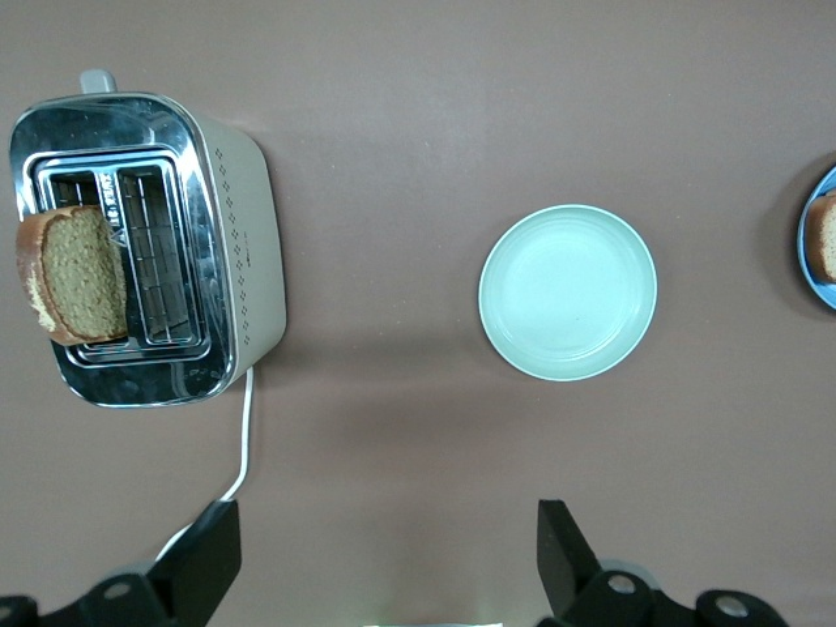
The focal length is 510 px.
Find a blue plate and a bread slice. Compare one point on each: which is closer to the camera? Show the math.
Blue plate: at (567, 286), depth: about 57.9 cm
Bread slice: at (71, 273), depth: about 37.5 cm
Depths: 37.5 < 57.9
Closer: bread slice
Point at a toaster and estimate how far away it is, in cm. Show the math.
Pixel: (178, 182)
Edges: (124, 93), (183, 402)
Size in the image = sqrt((183 - 124)^2 + (402 - 93)^2) = 315 px
Real size: about 24.5 cm
Distance from the camera = focal length * real size / size in the image = 510 * 24.5 / 315 = 39.7 cm
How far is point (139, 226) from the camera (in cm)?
41.4
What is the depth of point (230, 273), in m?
0.413
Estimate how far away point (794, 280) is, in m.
0.580
